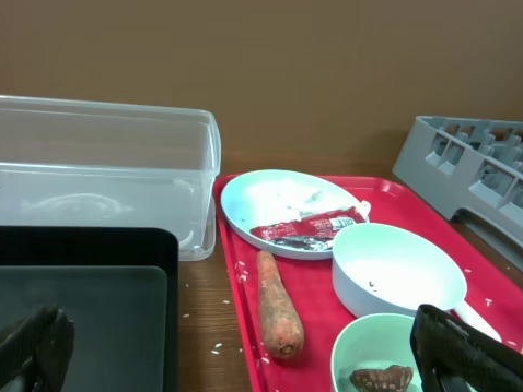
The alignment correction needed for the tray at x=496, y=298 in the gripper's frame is 0.265 m to the right and 0.183 m down.
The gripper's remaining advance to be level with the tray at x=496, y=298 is 0.212 m.
